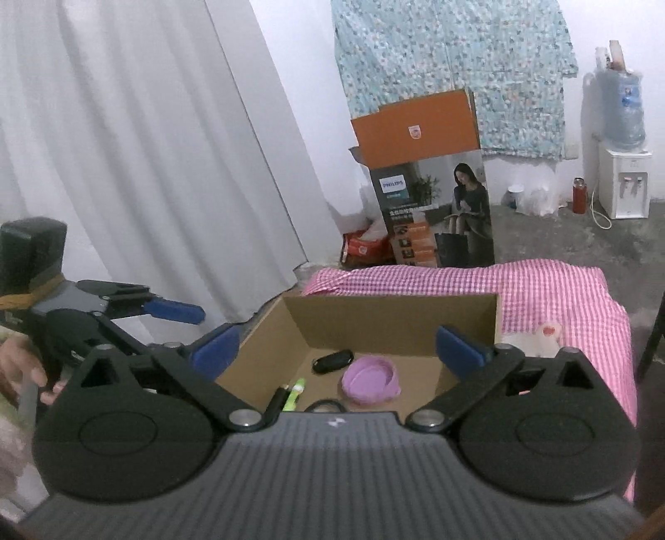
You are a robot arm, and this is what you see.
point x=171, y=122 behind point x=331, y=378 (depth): 26.5 inches
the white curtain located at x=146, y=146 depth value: 41.0 inches
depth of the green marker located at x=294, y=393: 16.7 inches
